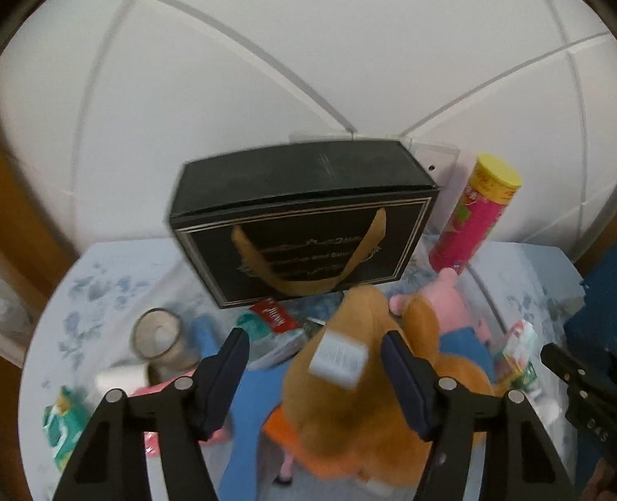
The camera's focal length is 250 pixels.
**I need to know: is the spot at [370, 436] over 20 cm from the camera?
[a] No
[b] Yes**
[a]

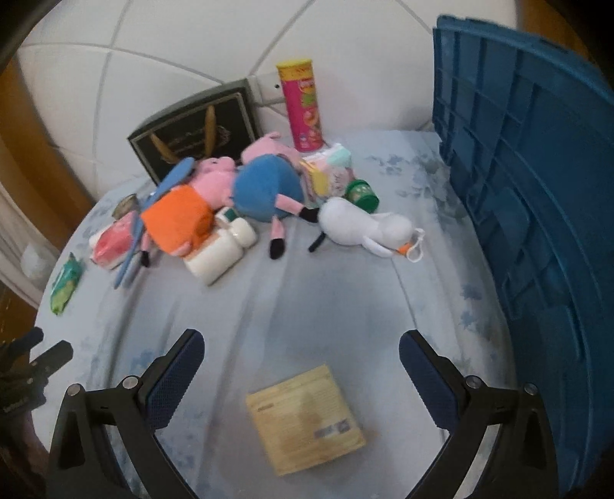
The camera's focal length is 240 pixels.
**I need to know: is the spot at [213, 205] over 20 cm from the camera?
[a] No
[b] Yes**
[b]

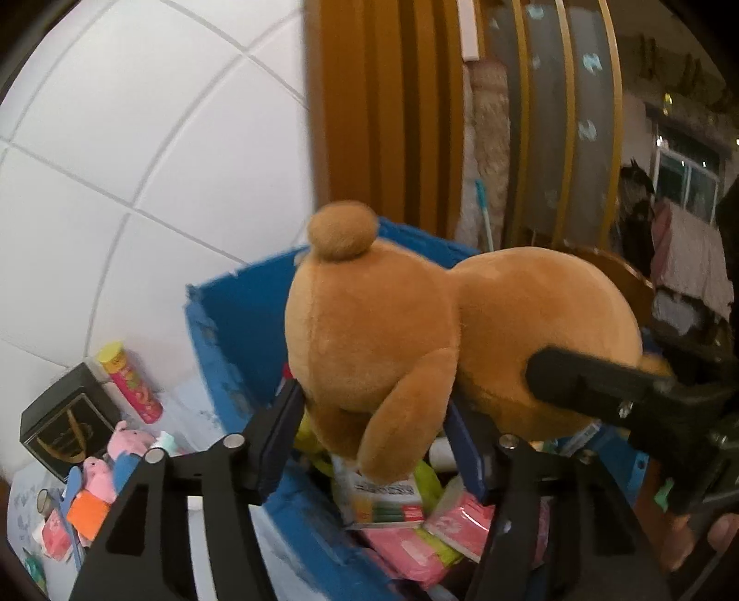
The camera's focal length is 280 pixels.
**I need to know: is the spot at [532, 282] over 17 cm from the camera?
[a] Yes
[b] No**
[b]

